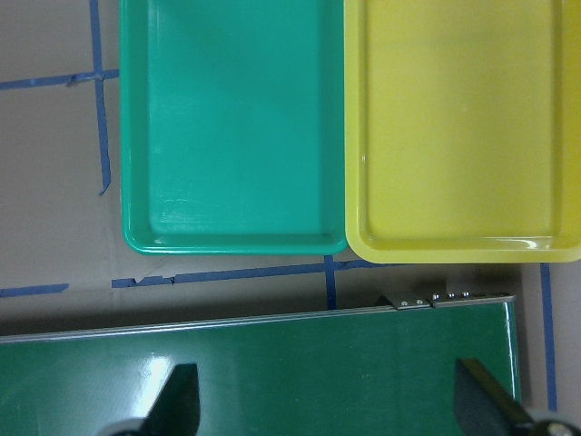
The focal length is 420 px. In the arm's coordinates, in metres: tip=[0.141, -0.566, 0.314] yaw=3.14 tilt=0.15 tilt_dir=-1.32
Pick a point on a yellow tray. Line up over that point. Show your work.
Yellow tray: pixel (463, 90)
Where the gripper would land: (315, 280)
Offset right in the image ≈ 0.166 m
Offset up in the image ≈ 0.204 m
Image right, in the arm's axes = (cos(yaw), sin(yaw)) = (cos(3.14), sin(3.14)) = (-1.000, 0.002)
Image up, in the arm's axes = (-sin(yaw), cos(yaw)) = (-0.002, -1.000)
Move = offset right · image right + offset up · image up = 0.166 · (-1.000, 0.002) + 0.204 · (-0.002, -1.000) = (-0.166, -0.204) m
Goal = tip + move = (0.141, -0.566) + (-0.166, -0.204) = (-0.025, -0.770) m
Distance to move = √((-0.166)² + (-0.204)²) = 0.263 m
Lined up before moving (within 0.02 m)? 0.263 ≥ 0.02, so no
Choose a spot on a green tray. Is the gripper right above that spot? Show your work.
Green tray: pixel (232, 84)
Where the gripper would land: (315, 280)
Offset right in the image ≈ -0.087 m
Offset up in the image ≈ 0.220 m
Image right, in the arm's axes = (cos(yaw), sin(yaw)) = (cos(3.14), sin(3.14)) = (-1.000, 0.002)
Image up, in the arm's axes = (-sin(yaw), cos(yaw)) = (-0.002, -1.000)
Move = offset right · image right + offset up · image up = -0.087 · (-1.000, 0.002) + 0.220 · (-0.002, -1.000) = (0.087, -0.220) m
Goal = tip + move = (0.141, -0.566) + (0.087, -0.220) = (0.228, -0.786) m
Distance to move = √(0.087² + (-0.220)²) = 0.237 m
Lined up (within 0.02 m)? 0.237 ≥ 0.02, so no
